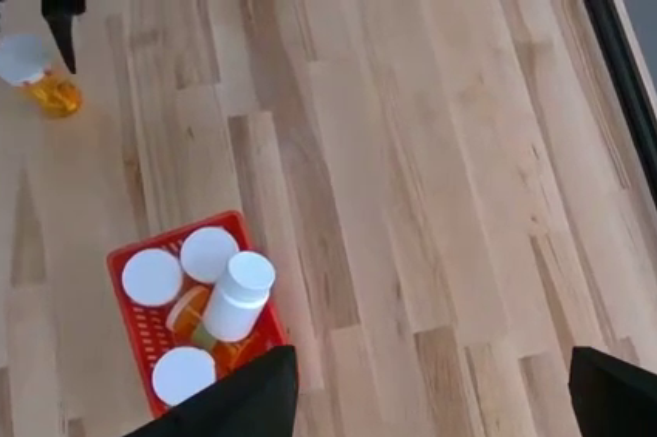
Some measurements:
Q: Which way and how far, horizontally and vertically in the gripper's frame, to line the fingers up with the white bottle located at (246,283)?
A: Left by 0.118 meters / down by 0.076 meters.
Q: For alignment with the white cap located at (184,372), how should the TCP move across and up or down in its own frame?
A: Left by 0.167 meters / down by 0.143 meters.
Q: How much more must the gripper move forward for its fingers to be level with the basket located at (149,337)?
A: 0.265 meters.
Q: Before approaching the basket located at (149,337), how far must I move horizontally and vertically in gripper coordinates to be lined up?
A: Left by 0.207 meters / down by 0.130 meters.
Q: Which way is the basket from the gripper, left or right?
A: Left.
